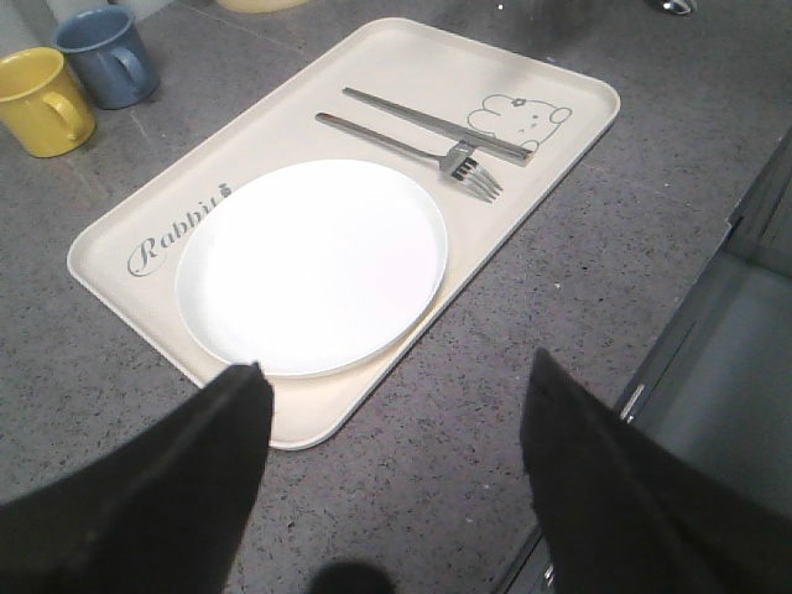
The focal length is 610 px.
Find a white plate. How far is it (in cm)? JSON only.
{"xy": [317, 262], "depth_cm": 42.0}
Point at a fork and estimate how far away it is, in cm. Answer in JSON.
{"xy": [460, 167], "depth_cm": 44.5}
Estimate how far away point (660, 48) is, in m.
0.522
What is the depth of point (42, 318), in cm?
43.2
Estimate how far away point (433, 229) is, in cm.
41.2
